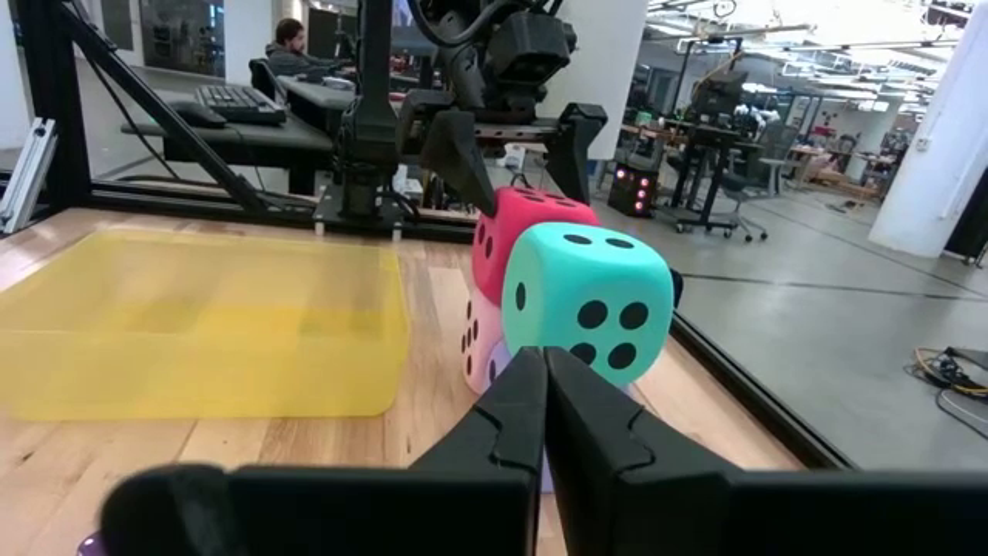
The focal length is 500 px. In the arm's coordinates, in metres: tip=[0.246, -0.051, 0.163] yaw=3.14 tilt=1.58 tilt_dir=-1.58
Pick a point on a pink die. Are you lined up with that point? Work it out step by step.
Pink die: at (482, 337)
Spot straight below the gripper: below the image
Error right in the image: about -0.001 m
Error up in the image: about 0.229 m
Image right, in the arm's axes = (cos(yaw), sin(yaw)) = (cos(3.14), sin(3.14)) = (-1.000, 0.002)
Image up, in the arm's axes = (-sin(yaw), cos(yaw)) = (-0.002, -1.000)
Move = error right * image right + error up * image up = -0.001 * (-1.000, 0.002) + 0.229 * (-0.002, -1.000) = (0.001, -0.229) m
Target = tip + move = (0.246, -0.051) + (0.001, -0.229) = (0.247, -0.280) m
Distance to move = sqrt(0.001^2 + (-0.229)^2) = 0.229 m
Lined up (within 0.02 m)? 0.229 >= 0.02, so no
